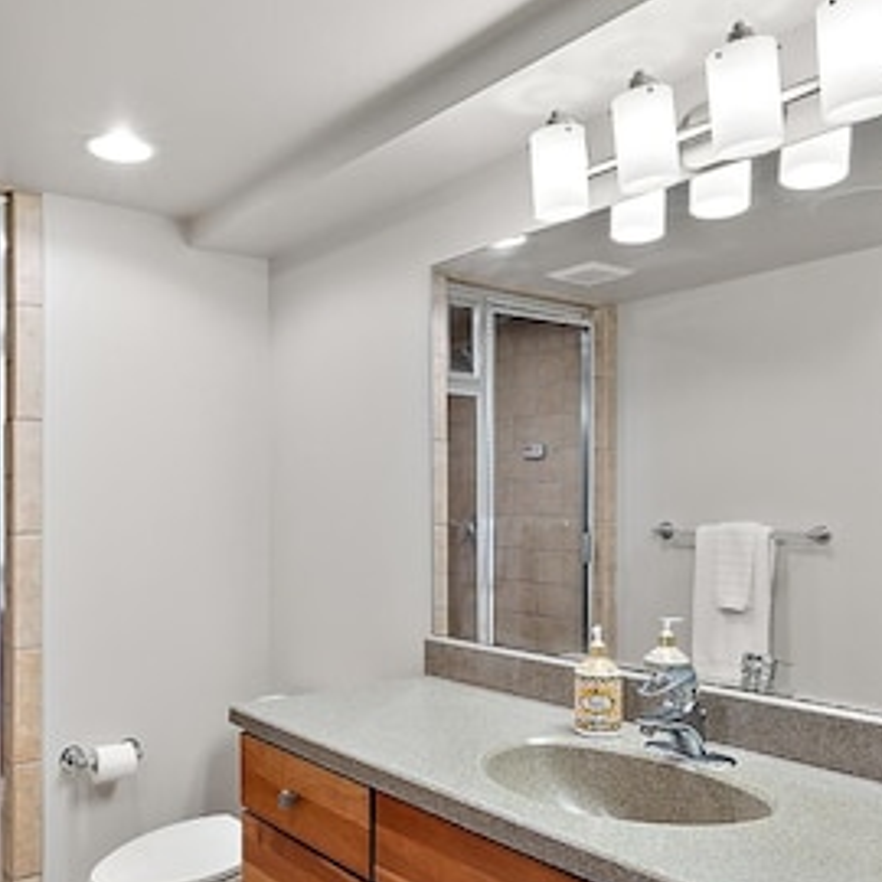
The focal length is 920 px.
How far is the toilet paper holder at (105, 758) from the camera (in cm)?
262.7
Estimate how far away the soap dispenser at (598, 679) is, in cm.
175.6
